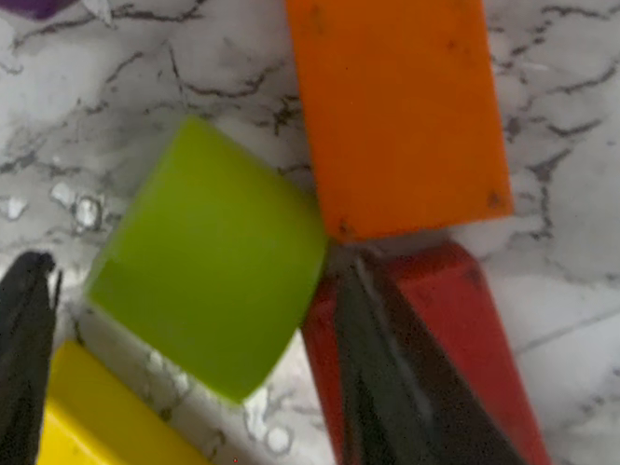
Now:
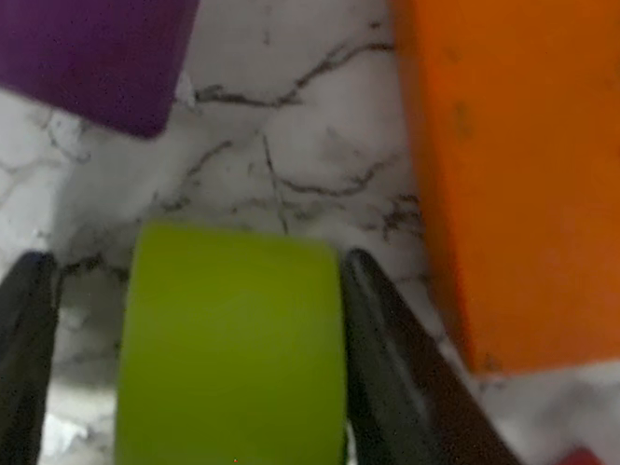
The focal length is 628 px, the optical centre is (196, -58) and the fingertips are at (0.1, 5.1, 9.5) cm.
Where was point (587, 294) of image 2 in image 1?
[426, 170]
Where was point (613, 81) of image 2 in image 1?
out of view
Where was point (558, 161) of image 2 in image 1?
[399, 52]
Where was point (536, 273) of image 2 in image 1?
[383, 148]
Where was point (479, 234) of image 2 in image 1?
[335, 115]
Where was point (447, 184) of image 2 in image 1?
[305, 75]
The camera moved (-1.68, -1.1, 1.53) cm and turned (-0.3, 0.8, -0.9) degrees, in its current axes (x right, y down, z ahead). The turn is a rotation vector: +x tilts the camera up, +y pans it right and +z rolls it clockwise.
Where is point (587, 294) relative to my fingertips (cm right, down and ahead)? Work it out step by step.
In image 1: (426, 170)
Lens distortion: small
Without the rotation = (426, 170) rotated by (0.3, -0.8, 0.9) degrees = (412, 169)
Parallax in x = 412 - 587 = -175 px
Pixels from centre = 412 - 196 = 216 px
Depth = (focal length × move right - pixels from centre × move ahead) / parallax = (628 × (-1.68) - 216 × 1.53) / (-175) = (-1055.04 - 330.48) / (-175) = -1385.52 / (-175) = 7.9 cm
Right of the camera ≈ 5.0 cm
Down from the camera ≈ 4.2 cm
Offset = (right, down, depth) - fingertips = (5.0, 4.2, 7.9) - (0.1, 5.1, 9.5) = (4.9, -0.9, -1.6) cm
Would the fingertips close on that exact spot? maybe
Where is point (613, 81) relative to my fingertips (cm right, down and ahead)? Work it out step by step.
In image 1: out of view, so can't triangulate
Depth ≈ 7.8 cm
Right of the camera = (x - centre x) × depth / focal length = (613 - 196) × 7.8 / 628 = 5.2 cm
Down from the camera = (y - centre y) × depth / focal length = (81 - (-58)) × 7.8 / 628 = 1.7 cm
Offset = (right, down, depth) - fingertips = (5.2, 1.7, 7.8) - (0.1, 5.1, 9.5) = (5.1, -3.4, -1.7) cm
Would the fingertips close on that exact spot? no
